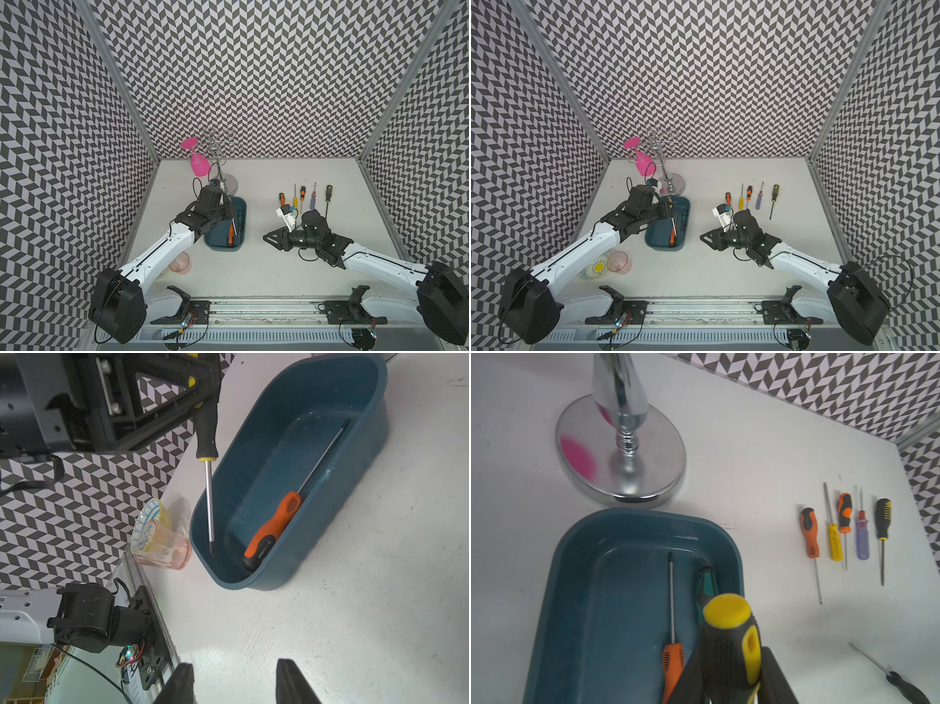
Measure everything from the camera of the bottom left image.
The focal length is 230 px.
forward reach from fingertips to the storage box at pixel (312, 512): 5.0 inches
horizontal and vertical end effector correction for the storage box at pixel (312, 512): 3.0 inches to the right, 0.7 inches up
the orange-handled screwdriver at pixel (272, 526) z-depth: 10.4 inches
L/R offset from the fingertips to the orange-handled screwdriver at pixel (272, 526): 2.2 inches to the right
